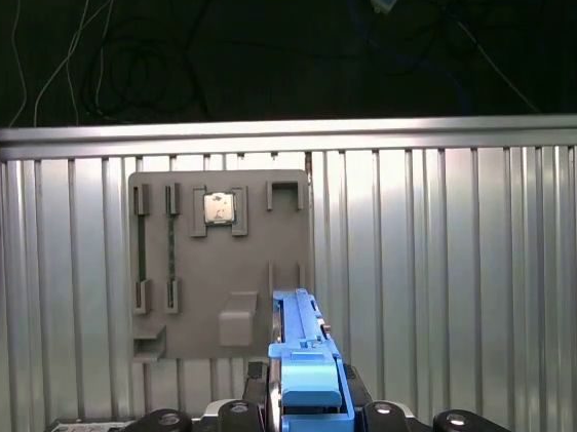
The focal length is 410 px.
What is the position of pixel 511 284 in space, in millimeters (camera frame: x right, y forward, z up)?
(270, 490, -83)

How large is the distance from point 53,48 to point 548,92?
1.63 m

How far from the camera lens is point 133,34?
4.274ft

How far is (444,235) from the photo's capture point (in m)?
0.49

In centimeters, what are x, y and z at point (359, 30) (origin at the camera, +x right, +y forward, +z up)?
(23.0, 132.1, 60.0)

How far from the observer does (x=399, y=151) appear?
0.49m

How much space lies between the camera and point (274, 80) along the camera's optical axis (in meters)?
1.31

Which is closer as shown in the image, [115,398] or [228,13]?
[115,398]

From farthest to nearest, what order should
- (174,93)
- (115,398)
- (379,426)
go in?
(174,93)
(115,398)
(379,426)

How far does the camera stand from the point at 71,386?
47.0 centimetres

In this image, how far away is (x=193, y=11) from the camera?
4.283ft

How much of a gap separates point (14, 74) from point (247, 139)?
48.26 inches

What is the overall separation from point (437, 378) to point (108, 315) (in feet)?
1.31

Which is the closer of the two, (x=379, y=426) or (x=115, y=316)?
(x=379, y=426)

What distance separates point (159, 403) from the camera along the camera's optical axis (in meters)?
0.47

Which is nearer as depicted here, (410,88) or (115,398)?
(115,398)

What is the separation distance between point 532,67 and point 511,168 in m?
1.10

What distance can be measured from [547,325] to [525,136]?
0.23 metres

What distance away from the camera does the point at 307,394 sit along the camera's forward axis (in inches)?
4.53

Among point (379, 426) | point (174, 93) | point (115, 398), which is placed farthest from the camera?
point (174, 93)

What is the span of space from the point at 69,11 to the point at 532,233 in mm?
1462

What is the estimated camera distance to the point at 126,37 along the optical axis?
4.273 ft

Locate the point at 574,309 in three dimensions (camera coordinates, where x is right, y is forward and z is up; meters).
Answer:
(0.348, 0.493, -0.114)
